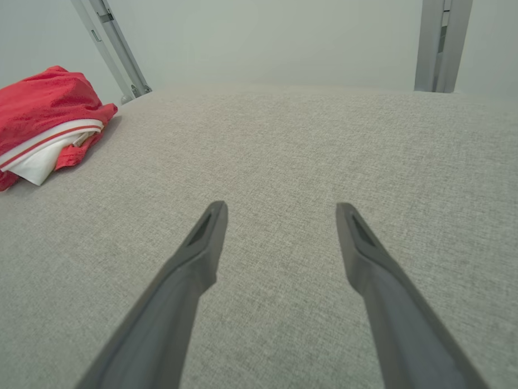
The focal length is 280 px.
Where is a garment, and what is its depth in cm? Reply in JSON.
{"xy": [30, 128], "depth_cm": 31.5}
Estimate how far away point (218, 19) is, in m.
0.723
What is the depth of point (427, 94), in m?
0.318
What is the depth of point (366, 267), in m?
0.080
